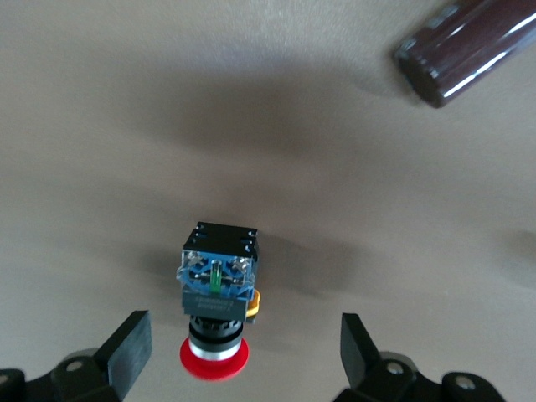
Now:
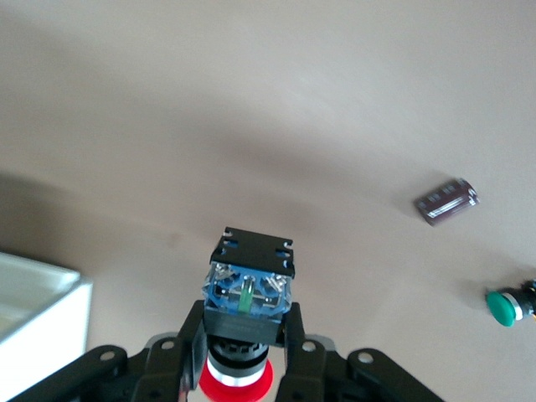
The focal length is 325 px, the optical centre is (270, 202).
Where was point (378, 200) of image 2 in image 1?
[296, 63]
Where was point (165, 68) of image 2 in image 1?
out of view
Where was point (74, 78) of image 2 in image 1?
out of view
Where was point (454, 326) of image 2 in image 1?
[487, 327]
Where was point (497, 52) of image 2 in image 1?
out of view
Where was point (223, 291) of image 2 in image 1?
moved
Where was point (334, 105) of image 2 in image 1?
out of view
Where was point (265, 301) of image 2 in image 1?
moved
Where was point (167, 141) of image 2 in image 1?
out of view
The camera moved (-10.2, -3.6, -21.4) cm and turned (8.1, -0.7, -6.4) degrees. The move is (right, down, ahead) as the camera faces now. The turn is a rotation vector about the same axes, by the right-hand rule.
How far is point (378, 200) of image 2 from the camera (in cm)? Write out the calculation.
Same point in image 1: (296, 63)
Lens distortion: small
Corrected for the turn = (296, 63) rotated by (-8.1, 0.7, 6.4) degrees = (311, 118)
Shift in y = 118 - 200 = -82 px
Pixels from centre = 118 - 202 = -84 px
Depth = (focal length * move down - pixels from centre * move ahead) / shift = (325 * (-3.6) - (-84) * (-21.4)) / (-82) = (-1170 - 1797.6) / (-82) = -2967.6 / (-82) = 36.2 cm
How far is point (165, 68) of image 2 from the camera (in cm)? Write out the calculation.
Same point in image 1: out of view, so can't triangulate
Depth by eye: about 34.3 cm
